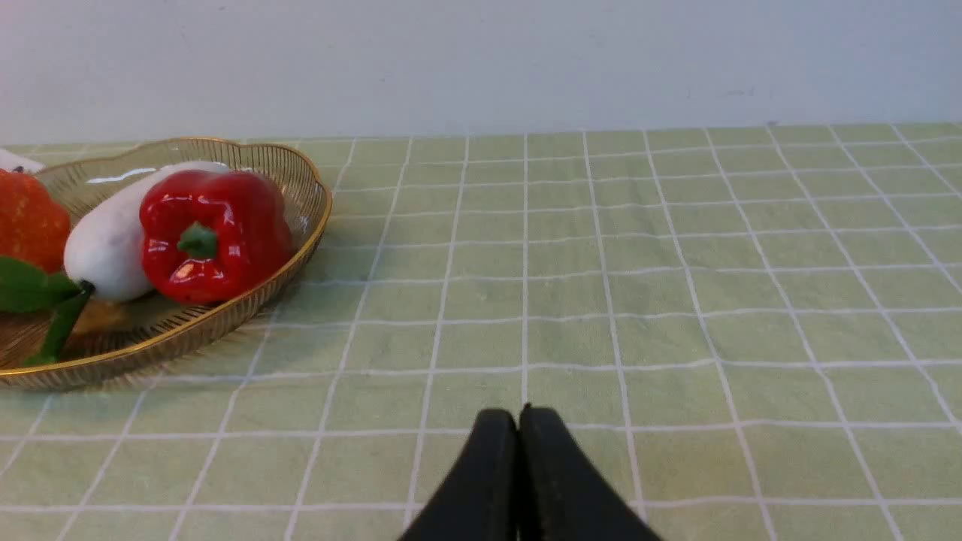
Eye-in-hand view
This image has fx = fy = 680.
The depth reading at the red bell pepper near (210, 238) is 353 millimeters.
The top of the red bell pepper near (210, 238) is 91 millimeters above the table.
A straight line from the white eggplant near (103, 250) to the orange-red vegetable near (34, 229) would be 63 millimeters long.
